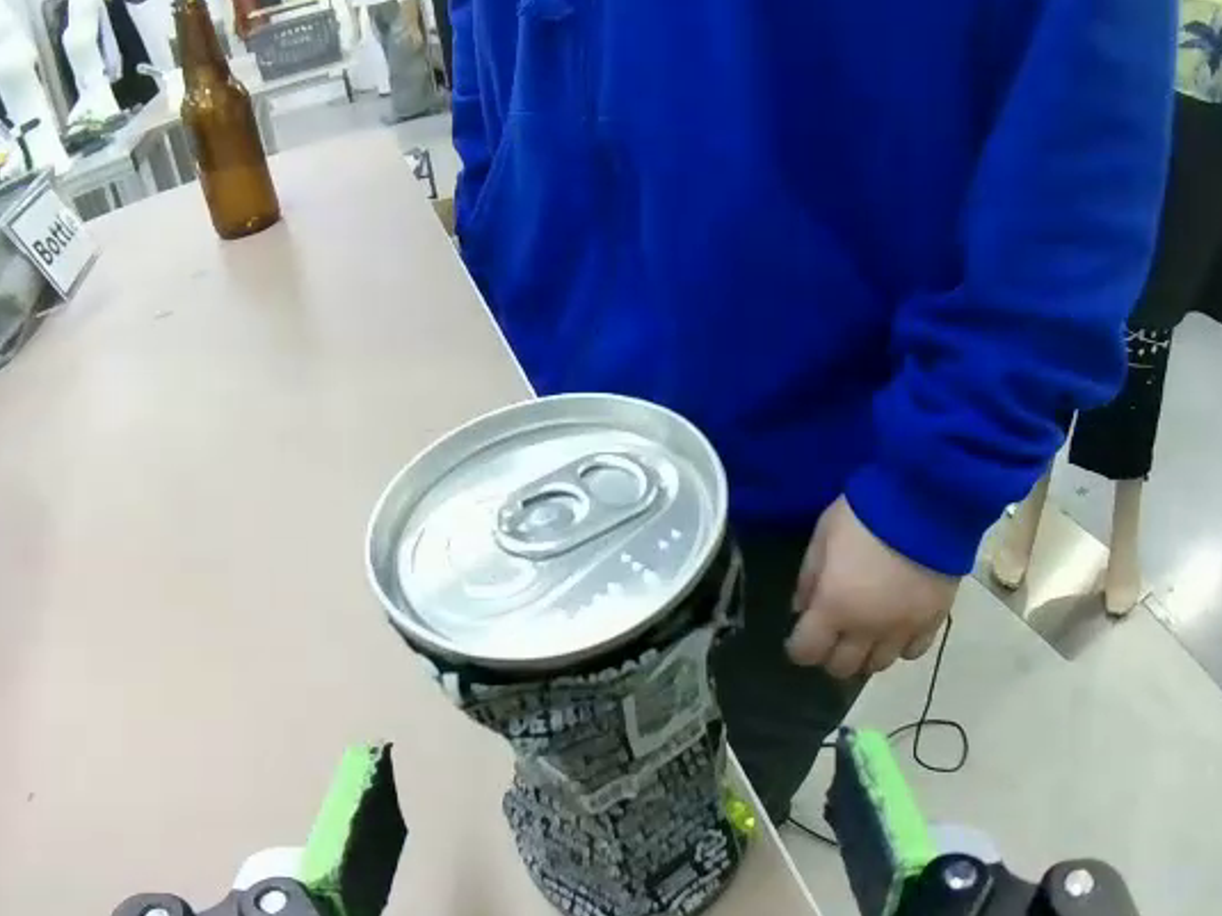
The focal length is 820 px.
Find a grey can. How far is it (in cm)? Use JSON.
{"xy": [581, 663], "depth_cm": 9.8}
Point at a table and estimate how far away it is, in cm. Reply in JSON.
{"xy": [167, 526], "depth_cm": 30.5}
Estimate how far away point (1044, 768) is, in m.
1.114
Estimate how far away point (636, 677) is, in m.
0.106
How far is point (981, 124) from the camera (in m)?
0.292
